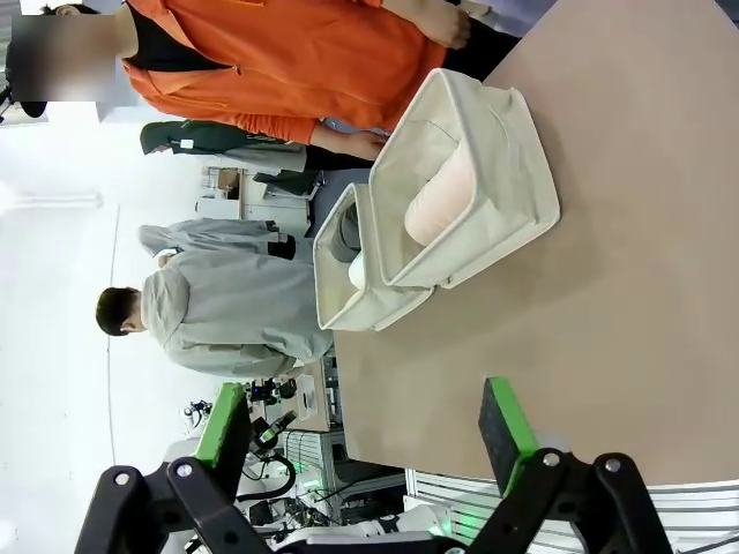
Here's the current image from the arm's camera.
Need depth of point (x=308, y=152) from the camera. (in centimetres) A rough figure will do. Just the number.
242
Need depth of the pink towel at pixel (x=445, y=192) from the camera. (in centimetres) A rough figure will do. Just the number.
58
Need depth of point (x=633, y=294) from the camera. (in centimetres) A rough figure will do. Just the number.
38
Need depth of point (x=353, y=396) from the camera. (in centimetres) A rough figure will do. Just the number.
110
